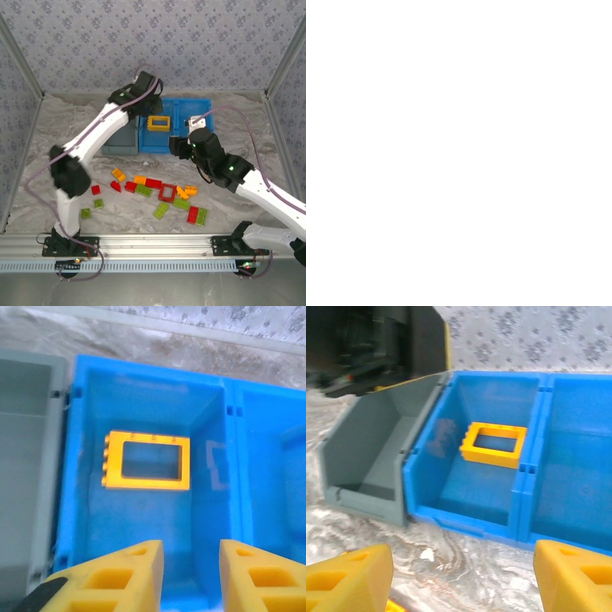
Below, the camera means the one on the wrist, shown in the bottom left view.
Operator: side-to-side offset of the grey bin at <12, 465> from fingertips
Reply in plain English.
Robot: 20.0 cm to the left, more or less.
Operator: Camera view: the blue tray at <292, 497> left or right of the gripper? Reply in plain English.
Robot: Looks like right.
Operator: Tell me the along-axis distance from the gripper's tips to the blue tray at <292, 497>. Reply in plain English.
Robot: Estimated 23.7 cm.
